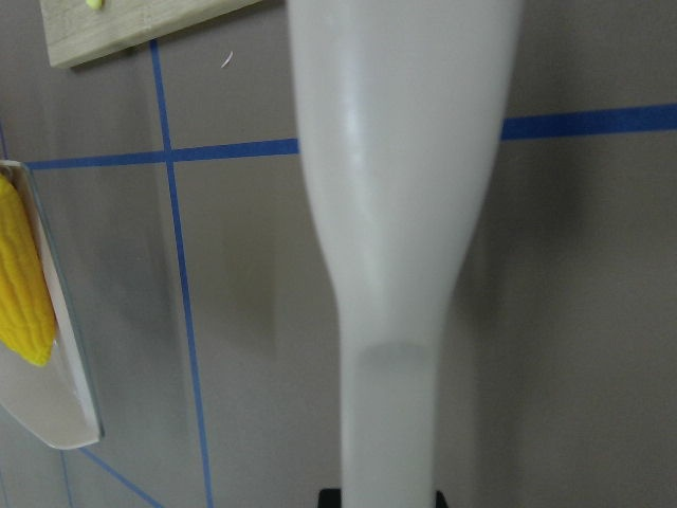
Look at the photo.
nearest pick (the spot at pixel [556, 76], the spot at pixel [200, 246]): the spot at pixel [556, 76]
estimated 3D distance, the spot at pixel [85, 239] to the spot at pixel [567, 102]: 0.521 m
distance from camera to the spot at pixel [85, 239]: 0.556 m
sensor-to-spot at pixel [567, 102] distance: 0.215 m
lens-to-spot at pixel [281, 83] distance: 0.320 m
the spot at pixel [567, 377] depth estimate: 0.239 m
